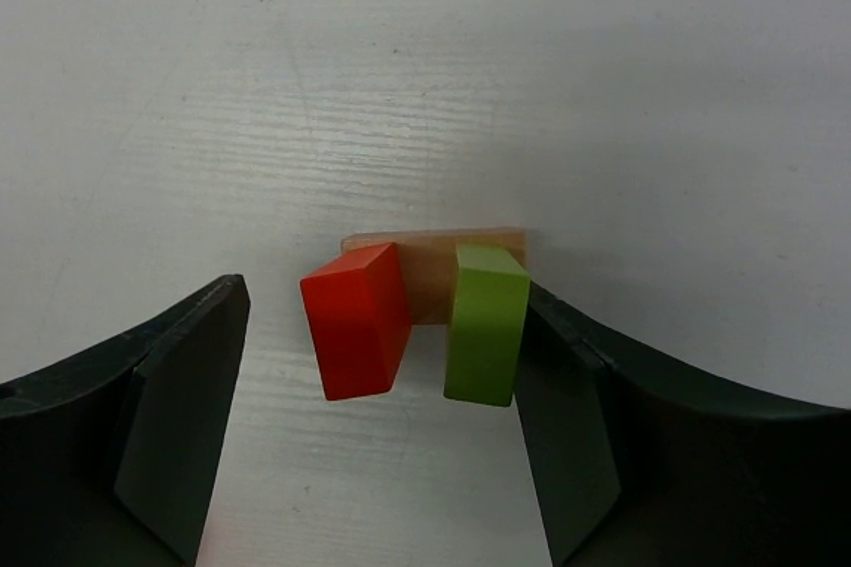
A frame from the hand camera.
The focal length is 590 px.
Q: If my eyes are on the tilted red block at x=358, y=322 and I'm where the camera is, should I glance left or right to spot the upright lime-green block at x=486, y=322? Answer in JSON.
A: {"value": "right"}
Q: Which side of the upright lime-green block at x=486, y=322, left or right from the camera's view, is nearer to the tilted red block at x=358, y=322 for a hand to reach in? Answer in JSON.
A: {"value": "left"}
